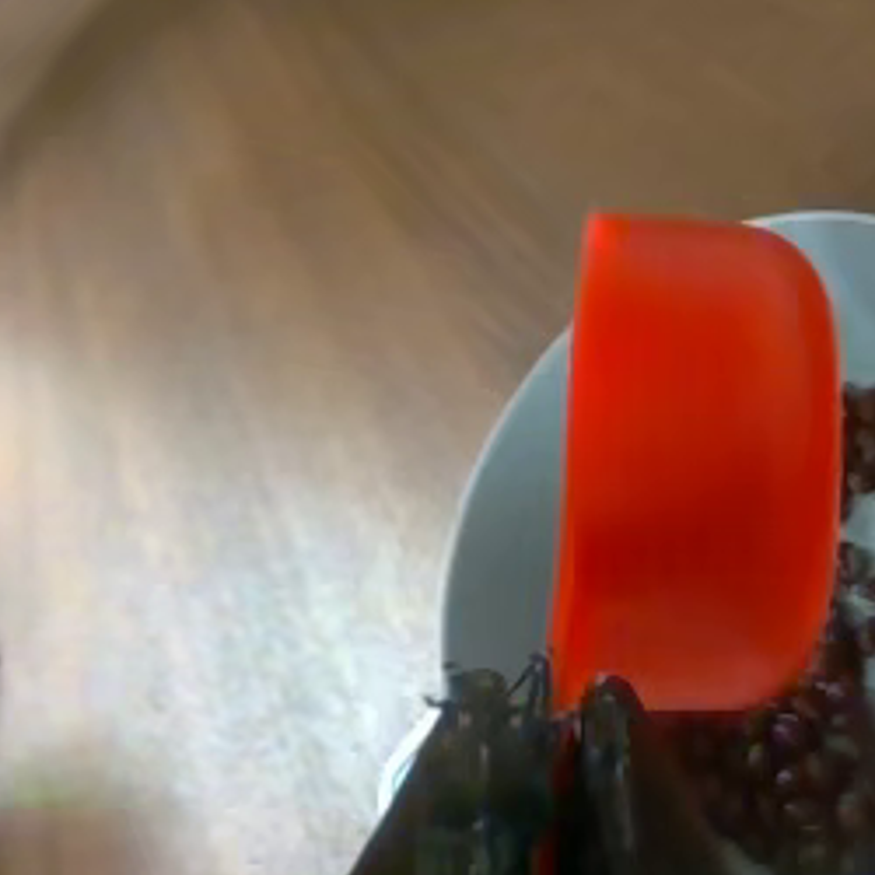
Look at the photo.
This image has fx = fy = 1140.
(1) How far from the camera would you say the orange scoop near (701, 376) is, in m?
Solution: 0.110
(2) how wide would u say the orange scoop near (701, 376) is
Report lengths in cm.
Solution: 2.7
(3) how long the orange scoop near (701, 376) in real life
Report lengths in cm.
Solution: 5.0
